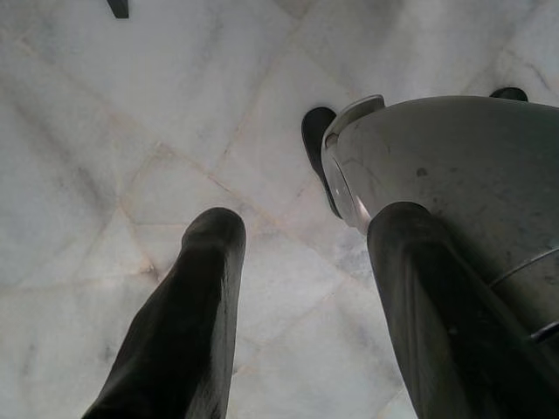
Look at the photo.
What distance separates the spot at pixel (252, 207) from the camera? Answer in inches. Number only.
23.7
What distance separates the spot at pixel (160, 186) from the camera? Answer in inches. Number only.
23.5
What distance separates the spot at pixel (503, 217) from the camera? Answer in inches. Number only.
3.3
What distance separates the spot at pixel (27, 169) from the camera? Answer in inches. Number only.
23.5
